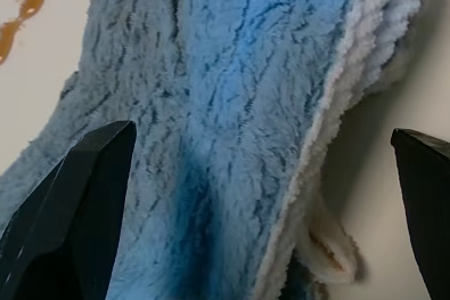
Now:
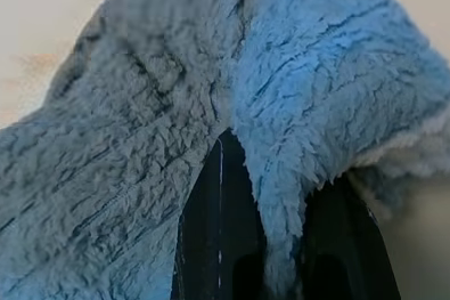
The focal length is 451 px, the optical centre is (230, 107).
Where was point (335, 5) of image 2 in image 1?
moved
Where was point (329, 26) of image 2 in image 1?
moved
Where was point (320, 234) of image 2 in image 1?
on the gripper
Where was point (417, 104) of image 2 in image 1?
moved
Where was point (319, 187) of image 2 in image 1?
on the gripper
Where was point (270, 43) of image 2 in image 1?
moved
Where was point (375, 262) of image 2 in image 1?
on the gripper
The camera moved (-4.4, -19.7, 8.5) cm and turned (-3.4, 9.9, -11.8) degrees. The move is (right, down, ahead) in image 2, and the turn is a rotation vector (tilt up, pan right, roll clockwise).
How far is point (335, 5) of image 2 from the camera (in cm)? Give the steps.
In image 1: it moved, so can't triangulate
Estimated depth ≈ 9.8 cm
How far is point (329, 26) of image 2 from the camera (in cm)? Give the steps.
In image 1: it moved, so can't triangulate
Estimated depth ≈ 9.6 cm
